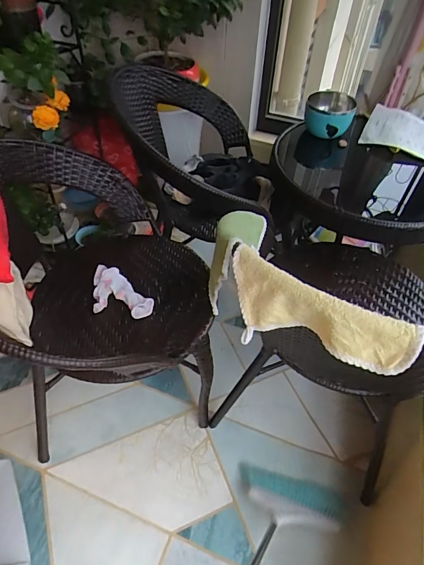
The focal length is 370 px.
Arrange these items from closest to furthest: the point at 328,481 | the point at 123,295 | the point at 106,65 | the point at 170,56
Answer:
the point at 123,295 → the point at 328,481 → the point at 106,65 → the point at 170,56

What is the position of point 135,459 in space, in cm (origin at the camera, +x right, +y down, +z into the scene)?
(-21.8, 50.2, 105.8)

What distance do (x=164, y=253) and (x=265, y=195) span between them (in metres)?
0.401

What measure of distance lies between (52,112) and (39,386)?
76.8 cm

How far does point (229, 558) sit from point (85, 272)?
79.4 cm

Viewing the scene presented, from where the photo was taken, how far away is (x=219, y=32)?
1301mm

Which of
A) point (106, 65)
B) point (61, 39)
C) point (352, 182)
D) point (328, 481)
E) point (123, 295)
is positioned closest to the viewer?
point (123, 295)

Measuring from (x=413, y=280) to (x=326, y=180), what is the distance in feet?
2.638

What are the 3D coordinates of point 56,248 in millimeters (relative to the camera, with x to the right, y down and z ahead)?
(-588, -130, 1408)

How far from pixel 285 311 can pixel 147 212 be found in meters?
0.616

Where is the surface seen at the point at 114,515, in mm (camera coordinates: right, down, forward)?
(-253, 605, 969)

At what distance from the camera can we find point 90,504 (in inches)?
38.78

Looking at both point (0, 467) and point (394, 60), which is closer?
point (0, 467)

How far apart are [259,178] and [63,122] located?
0.727 meters

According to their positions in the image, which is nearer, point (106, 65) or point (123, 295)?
point (123, 295)

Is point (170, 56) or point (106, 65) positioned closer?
point (106, 65)

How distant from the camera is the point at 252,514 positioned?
0.967m

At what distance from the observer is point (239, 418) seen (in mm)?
1147

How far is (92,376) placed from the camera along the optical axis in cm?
77.5

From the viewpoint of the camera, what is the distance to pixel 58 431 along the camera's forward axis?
1.102 m

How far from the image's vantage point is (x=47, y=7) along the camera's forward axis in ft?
3.713

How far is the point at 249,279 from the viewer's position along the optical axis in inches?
22.78

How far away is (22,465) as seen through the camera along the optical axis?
1.037 m
